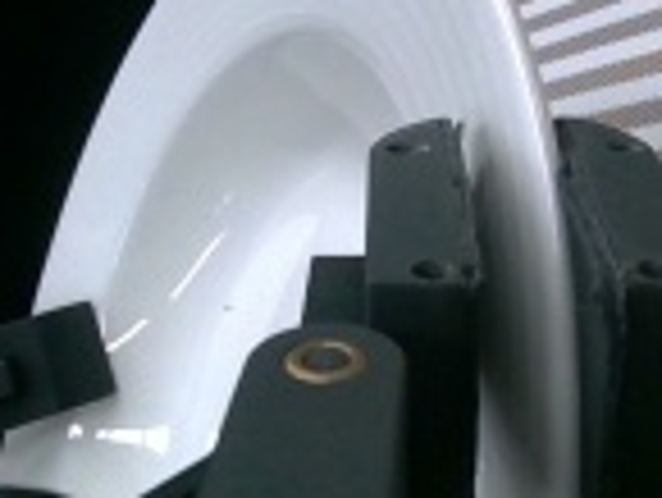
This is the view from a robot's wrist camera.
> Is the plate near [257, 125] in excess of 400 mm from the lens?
no
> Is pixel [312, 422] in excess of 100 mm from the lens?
no
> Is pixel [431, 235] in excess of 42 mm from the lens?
yes
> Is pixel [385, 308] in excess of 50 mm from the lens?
yes
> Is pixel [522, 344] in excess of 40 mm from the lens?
yes
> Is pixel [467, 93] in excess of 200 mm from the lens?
no
